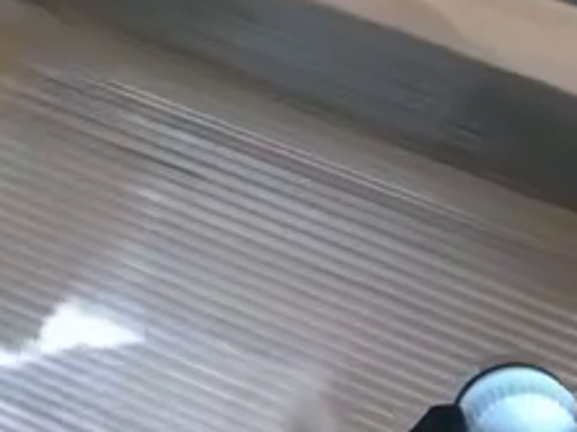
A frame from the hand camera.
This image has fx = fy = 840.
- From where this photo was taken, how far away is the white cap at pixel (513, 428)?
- 9.9 centimetres.
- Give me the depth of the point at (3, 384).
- 21.9 centimetres.
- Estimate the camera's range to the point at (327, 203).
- 20.3 centimetres.
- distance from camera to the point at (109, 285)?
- 21.5 centimetres.
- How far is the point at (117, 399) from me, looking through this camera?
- 21.1 centimetres.
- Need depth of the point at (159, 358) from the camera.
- 21.0 centimetres.
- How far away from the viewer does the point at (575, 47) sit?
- 18.2 centimetres.
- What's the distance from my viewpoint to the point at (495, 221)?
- 19.2 centimetres.
